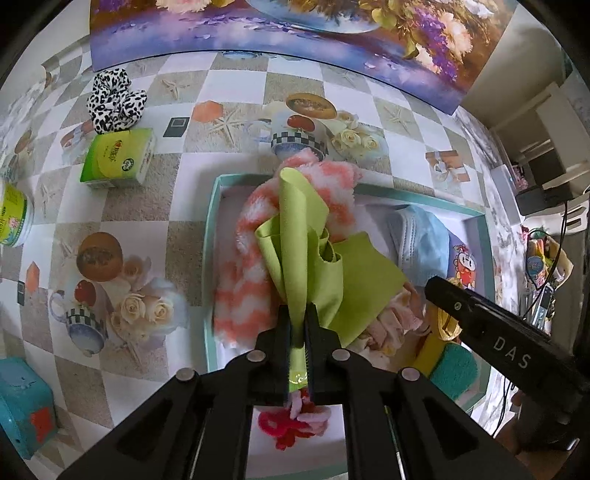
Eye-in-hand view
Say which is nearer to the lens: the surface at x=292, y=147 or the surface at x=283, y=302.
the surface at x=283, y=302
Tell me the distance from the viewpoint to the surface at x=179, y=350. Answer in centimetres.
13.7cm
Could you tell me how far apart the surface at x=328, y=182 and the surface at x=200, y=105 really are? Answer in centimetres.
16.0cm
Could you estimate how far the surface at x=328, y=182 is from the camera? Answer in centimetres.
12.1cm
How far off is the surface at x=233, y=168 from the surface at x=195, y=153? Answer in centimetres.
3.7cm
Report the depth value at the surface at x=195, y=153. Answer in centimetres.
16.3cm
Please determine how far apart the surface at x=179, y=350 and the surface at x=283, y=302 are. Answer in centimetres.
9.2cm
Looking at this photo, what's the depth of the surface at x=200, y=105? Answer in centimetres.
17.1cm
